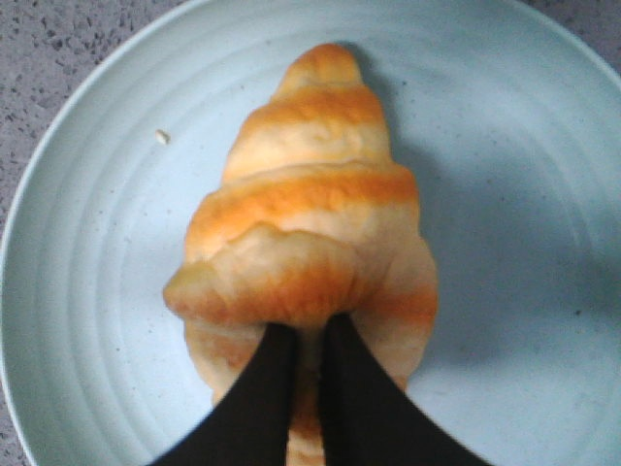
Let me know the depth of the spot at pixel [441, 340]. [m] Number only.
0.162

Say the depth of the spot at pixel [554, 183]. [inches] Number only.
6.1

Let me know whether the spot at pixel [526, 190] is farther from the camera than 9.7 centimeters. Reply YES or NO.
YES

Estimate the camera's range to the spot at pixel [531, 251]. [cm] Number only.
15.8

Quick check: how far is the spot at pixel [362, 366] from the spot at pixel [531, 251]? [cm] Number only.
9.5

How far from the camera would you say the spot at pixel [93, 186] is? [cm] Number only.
15.1

